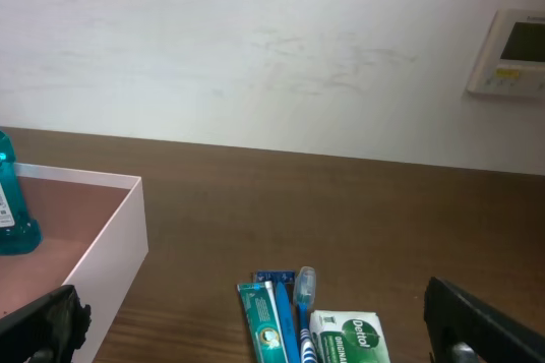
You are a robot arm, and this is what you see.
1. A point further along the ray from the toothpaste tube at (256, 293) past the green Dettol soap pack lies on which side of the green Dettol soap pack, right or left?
Right.
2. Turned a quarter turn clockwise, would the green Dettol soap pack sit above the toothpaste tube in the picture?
No.
